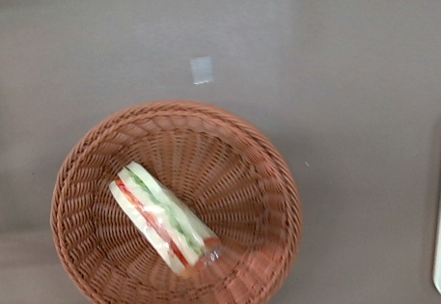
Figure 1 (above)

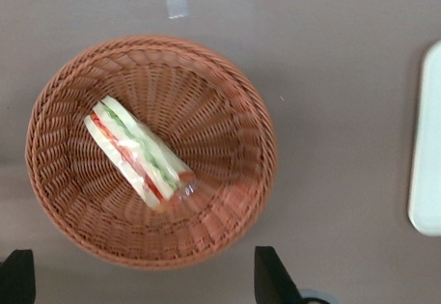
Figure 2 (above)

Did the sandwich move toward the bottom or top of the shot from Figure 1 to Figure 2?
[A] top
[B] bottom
[A] top

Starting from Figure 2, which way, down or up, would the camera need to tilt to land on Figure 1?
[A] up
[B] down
[A] up

